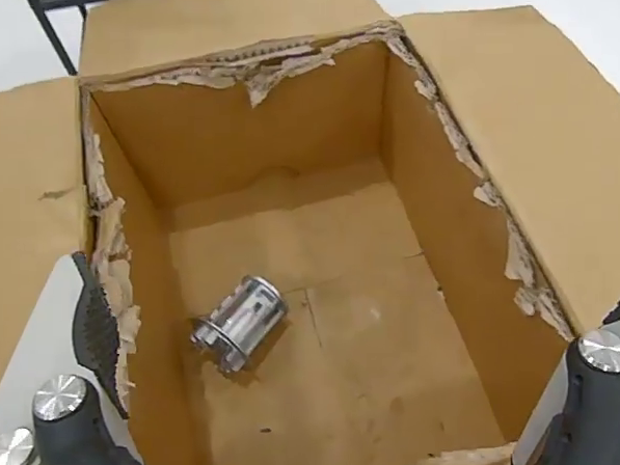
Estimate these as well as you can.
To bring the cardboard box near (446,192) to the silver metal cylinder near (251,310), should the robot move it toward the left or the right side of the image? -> left
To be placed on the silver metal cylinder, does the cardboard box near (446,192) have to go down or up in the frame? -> down
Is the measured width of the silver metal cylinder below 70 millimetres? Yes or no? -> yes
